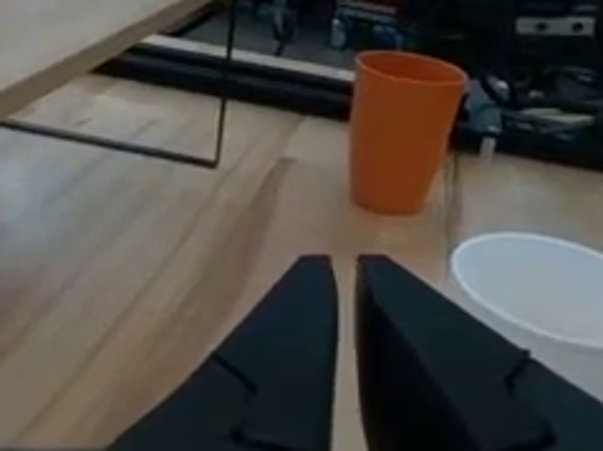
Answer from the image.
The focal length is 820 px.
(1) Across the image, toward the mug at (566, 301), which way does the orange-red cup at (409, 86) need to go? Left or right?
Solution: Right
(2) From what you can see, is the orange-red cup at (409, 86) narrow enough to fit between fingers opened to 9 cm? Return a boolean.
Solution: True
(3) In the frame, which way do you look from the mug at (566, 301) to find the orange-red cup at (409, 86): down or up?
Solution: Up
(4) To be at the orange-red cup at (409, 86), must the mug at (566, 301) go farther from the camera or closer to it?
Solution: Farther
